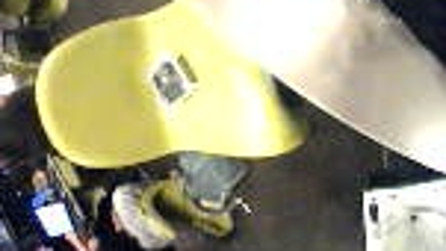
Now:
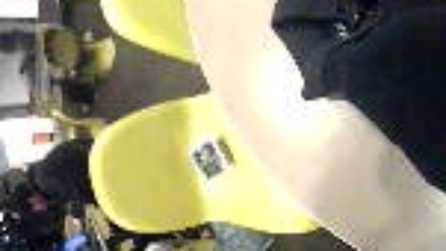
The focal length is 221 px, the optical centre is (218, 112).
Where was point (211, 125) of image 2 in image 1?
[168, 41]
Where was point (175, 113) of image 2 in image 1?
[129, 33]
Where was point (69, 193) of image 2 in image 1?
[27, 143]
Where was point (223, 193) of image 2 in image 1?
[186, 118]
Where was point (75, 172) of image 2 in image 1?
[32, 120]
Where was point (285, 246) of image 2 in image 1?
[255, 178]
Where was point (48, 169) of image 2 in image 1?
[3, 120]
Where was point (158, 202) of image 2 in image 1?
[115, 132]
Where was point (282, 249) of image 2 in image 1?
[252, 181]
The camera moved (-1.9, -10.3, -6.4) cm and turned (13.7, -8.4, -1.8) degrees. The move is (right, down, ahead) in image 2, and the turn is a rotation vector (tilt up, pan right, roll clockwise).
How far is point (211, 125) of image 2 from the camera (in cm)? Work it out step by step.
In image 1: (168, 41)
Lens distortion: small
Without the rotation = (168, 41) rotated by (-13.7, 8.4, 1.8) degrees = (204, 96)
Shift in y = 96 - 125 = -29 px
Pixels from centre = 96 - 112 = -16 px
Depth = (focal length * move down - pixels from centre * move ahead) / shift = (221 * (-10.3) - (-16) * (-6.4)) / (-29) = (-2276.3 - 102.4) / (-29) = -2378.7 / (-29) = 82.0 cm
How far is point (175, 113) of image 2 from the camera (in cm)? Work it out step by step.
In image 1: (129, 33)
Lens distortion: too large to triangulate
Depth by eye ≈ 81.3 cm
